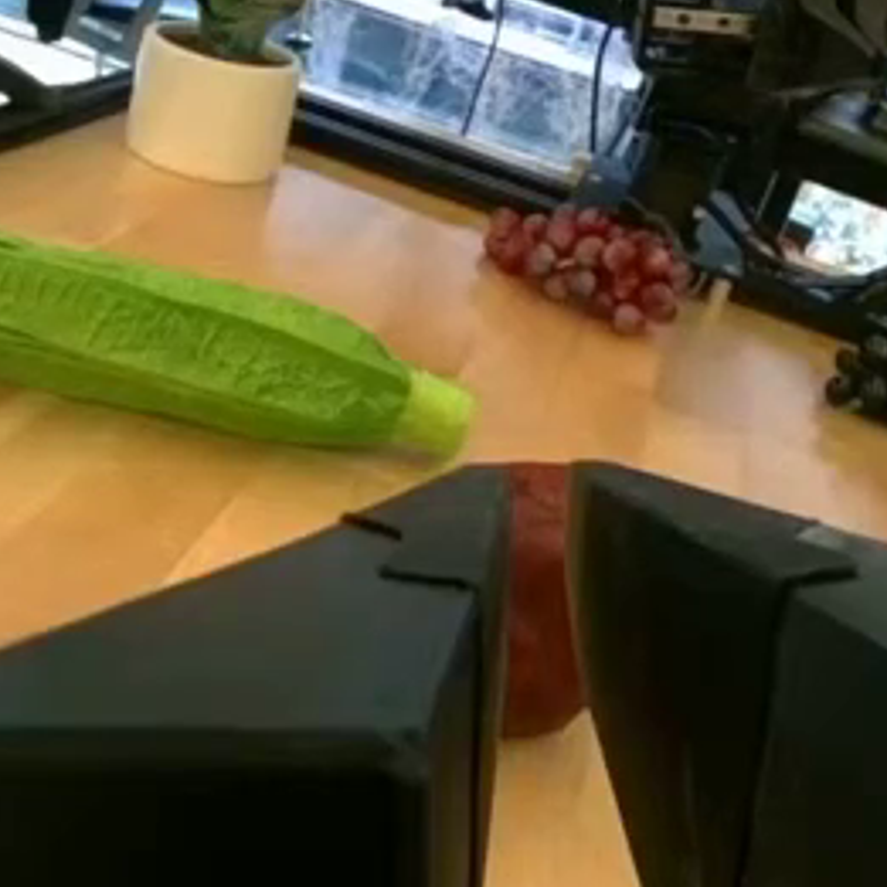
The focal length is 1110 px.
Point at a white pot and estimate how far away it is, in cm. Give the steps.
Location: (212, 103)
Opposite edges: (134, 86), (289, 125)
Apparent span = sqrt((289 - 134)**2 + (125 - 86)**2) = 160 px
Real span ~ 9.4 cm
Distance = focal length * real span / apparent span = 1110 * 9.4 / 160 = 65.2 cm
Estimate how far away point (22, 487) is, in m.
0.359
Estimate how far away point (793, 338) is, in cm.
70.2
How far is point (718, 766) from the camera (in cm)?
6.5
